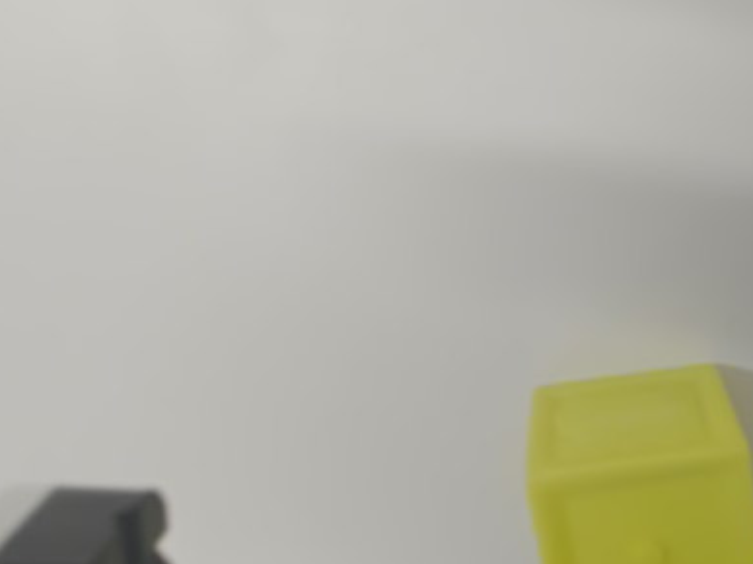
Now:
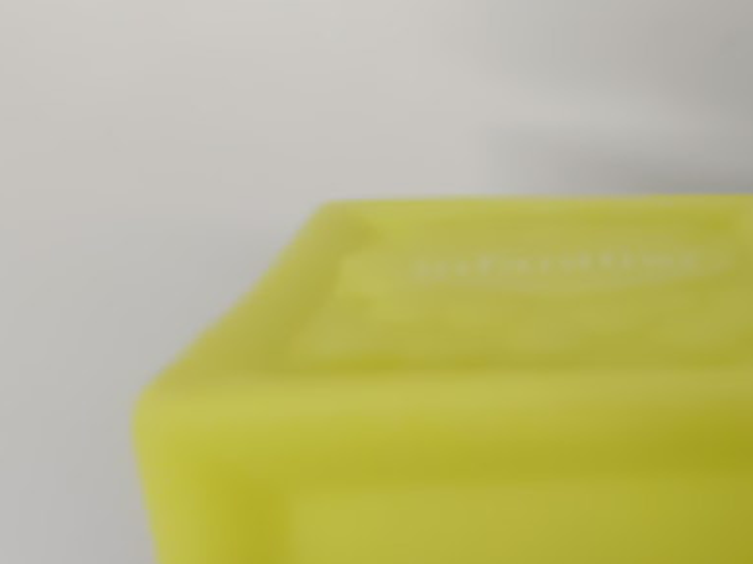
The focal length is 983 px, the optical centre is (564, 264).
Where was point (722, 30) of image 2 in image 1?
[725, 310]
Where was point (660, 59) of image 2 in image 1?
[687, 333]
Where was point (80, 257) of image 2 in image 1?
[322, 507]
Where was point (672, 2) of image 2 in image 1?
[690, 298]
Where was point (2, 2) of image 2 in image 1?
[262, 357]
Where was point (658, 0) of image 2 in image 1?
[680, 298]
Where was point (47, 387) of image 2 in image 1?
out of view
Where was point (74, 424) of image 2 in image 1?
out of view
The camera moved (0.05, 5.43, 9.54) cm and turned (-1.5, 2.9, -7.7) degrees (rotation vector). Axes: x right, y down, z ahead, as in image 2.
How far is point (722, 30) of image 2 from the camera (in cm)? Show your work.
Match in image 1: (725, 310)
Lens distortion: small
Without the rotation = (725, 310) rotated by (1.5, -2.9, 7.7) degrees = (668, 302)
Disparity in y = 302 - 30 = 272 px
Pixels from centre = 302 - 264 = 38 px
Depth = (focal length × move down - pixels from centre × move ahead) / disparity = (983 × 5.43 - 38 × 9.54) / 272 = (5337.69 - 362.52) / 272 = 4975.17 / 272 = 18.3 cm
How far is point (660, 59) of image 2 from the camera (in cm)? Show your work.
Match in image 1: (687, 333)
Lens distortion: small
Without the rotation = (687, 333) rotated by (1.5, -2.9, 7.7) degrees = (628, 319)
Disparity in y = 319 - 59 = 260 px
Pixels from centre = 319 - 264 = 55 px
Depth = (focal length × move down - pixels from centre × move ahead) / disparity = (983 × 5.43 - 55 × 9.54) / 260 = (5337.69 - 524.7) / 260 = 4812.99 / 260 = 18.5 cm
